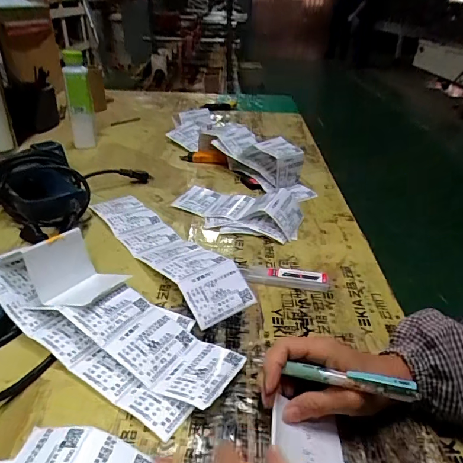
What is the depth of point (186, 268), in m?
0.552
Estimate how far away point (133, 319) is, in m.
0.389
